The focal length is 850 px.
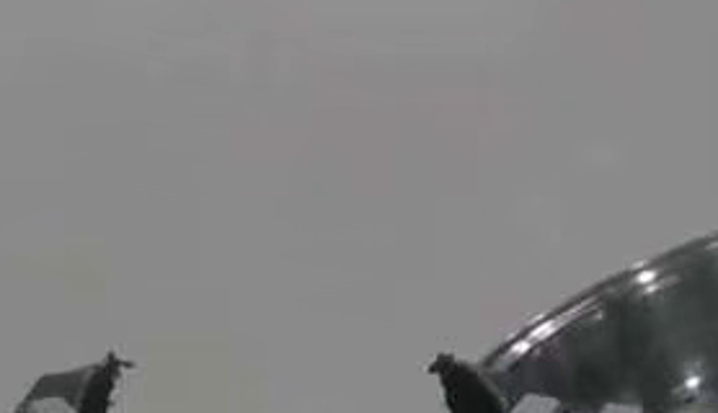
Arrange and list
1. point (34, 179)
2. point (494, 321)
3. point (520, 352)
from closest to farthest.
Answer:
1. point (520, 352)
2. point (34, 179)
3. point (494, 321)

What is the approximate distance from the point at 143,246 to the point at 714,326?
390 mm

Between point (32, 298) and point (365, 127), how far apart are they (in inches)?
11.77

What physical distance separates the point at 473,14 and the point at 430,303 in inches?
9.76

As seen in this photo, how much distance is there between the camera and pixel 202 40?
657 mm

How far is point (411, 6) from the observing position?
72.0 cm

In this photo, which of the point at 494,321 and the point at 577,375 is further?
the point at 494,321

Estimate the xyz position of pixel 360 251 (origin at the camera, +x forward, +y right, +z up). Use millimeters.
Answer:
(705, -1, -36)

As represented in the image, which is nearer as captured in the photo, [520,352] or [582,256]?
[520,352]

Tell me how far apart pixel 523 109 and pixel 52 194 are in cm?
40.2

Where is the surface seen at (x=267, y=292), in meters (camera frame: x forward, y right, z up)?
(0.679, -0.075, -0.069)

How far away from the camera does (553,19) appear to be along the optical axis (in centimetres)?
77.1

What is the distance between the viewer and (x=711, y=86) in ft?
2.685

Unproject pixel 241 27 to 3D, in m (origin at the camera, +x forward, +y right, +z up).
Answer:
(0.667, -0.094, 0.143)

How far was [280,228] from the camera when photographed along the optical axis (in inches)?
26.85

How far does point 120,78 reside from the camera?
635mm

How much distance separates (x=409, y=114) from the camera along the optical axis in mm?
722

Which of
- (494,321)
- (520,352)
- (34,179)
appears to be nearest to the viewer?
(520,352)

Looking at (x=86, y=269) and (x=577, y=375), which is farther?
(x=86, y=269)

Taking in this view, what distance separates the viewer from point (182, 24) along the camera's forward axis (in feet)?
2.134

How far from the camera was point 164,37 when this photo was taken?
64.6 cm

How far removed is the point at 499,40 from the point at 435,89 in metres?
0.075

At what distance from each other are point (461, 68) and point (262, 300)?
25.9 cm
